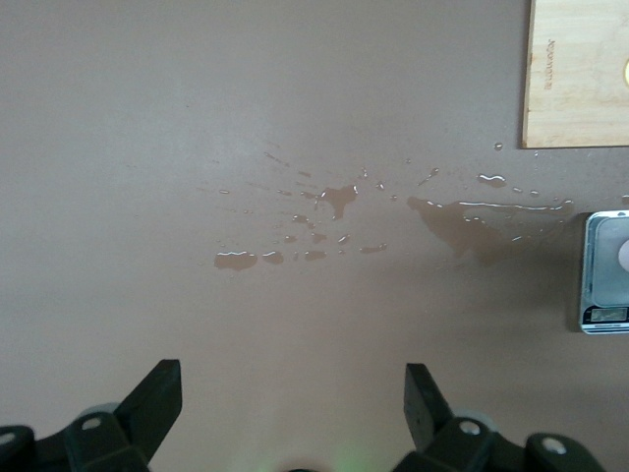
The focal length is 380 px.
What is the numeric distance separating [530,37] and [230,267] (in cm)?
58.6

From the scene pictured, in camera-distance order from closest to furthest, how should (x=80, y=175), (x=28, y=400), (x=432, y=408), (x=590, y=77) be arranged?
1. (x=432, y=408)
2. (x=590, y=77)
3. (x=80, y=175)
4. (x=28, y=400)

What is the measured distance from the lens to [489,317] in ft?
2.124

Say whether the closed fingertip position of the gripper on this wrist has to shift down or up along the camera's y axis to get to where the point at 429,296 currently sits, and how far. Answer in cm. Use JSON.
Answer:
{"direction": "down", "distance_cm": 3.3}

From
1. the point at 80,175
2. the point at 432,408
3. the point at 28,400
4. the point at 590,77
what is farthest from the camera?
the point at 28,400

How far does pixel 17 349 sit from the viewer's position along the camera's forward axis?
685mm

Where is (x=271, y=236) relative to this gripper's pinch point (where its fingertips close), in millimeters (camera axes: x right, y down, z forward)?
(-66, -68, 470)

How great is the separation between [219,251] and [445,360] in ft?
1.425

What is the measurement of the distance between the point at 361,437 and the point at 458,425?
669 millimetres

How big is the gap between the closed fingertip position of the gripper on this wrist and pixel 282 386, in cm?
56.0

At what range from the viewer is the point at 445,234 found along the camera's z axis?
62.4 cm

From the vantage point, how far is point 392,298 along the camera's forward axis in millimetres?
647

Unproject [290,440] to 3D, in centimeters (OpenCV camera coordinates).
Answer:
(-5.0, 37.0, 70.2)

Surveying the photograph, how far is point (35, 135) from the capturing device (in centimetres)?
61.3

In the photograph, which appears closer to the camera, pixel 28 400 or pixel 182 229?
pixel 182 229

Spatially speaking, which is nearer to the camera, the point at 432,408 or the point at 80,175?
the point at 432,408

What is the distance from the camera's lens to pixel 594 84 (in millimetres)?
566

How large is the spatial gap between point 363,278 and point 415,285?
89 millimetres

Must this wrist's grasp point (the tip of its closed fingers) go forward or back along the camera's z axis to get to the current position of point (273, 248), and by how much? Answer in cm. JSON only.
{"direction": "forward", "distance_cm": 47.4}

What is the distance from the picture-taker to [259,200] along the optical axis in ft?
2.044

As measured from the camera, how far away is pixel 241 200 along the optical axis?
0.624 meters

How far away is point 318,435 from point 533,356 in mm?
407

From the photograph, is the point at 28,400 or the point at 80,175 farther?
the point at 28,400

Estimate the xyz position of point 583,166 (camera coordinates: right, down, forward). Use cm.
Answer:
(42.0, -11.6, 59.7)

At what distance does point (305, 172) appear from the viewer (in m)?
0.612

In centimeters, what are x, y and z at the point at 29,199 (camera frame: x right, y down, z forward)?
(-48.3, -6.9, 63.3)

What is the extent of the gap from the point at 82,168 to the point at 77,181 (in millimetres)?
24
